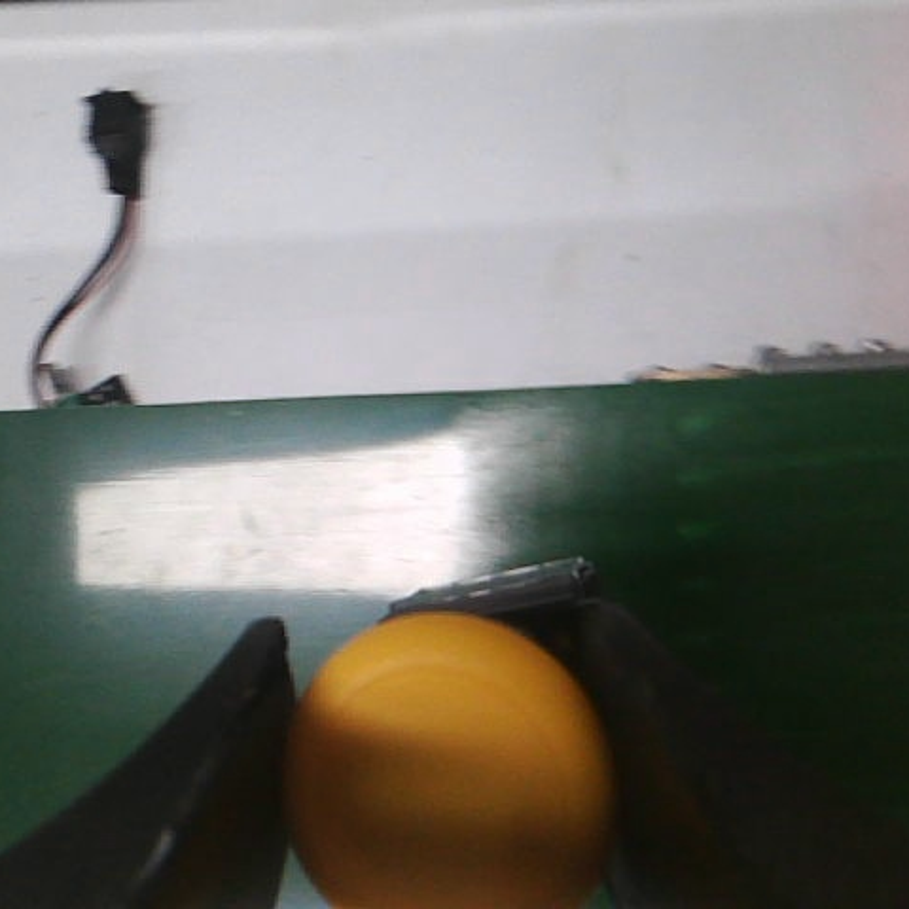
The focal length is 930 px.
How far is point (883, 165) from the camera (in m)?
0.33
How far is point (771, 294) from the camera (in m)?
0.33
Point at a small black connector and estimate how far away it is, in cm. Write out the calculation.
Position in the image: (120, 114)
Edge pixels: (113, 191), (118, 91)
Size in pixels = sqrt((118 - 113)**2 + (191 - 91)**2) = 100 px
Physical size ~ 3.7 cm
Depth = focal length * physical size / size in pixels = 930 * 3.7 / 100 = 34.4 cm
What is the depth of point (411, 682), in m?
0.10
